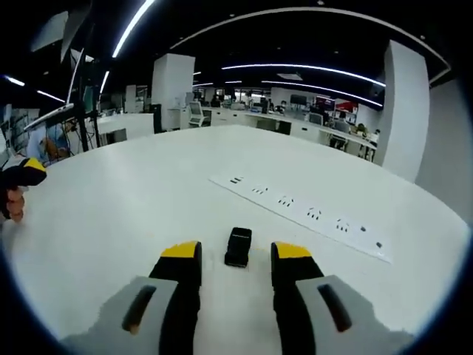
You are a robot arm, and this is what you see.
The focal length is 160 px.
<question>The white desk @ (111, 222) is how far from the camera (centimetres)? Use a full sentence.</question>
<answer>From the viewpoint of this photo, the white desk @ (111, 222) is 13.7 centimetres away.</answer>
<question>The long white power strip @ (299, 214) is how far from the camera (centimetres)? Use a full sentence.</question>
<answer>From the viewpoint of this photo, the long white power strip @ (299, 214) is 19.1 centimetres away.</answer>
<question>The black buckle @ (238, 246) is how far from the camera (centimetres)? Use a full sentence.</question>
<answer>From the viewpoint of this photo, the black buckle @ (238, 246) is 12.6 centimetres away.</answer>
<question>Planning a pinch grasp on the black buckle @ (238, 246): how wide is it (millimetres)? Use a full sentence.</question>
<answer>Edge to edge, the black buckle @ (238, 246) spans 19 millimetres.</answer>
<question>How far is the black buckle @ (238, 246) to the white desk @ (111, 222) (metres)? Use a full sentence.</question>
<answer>The white desk @ (111, 222) lies at a distance from the black buckle @ (238, 246) of about 0.152 metres.</answer>
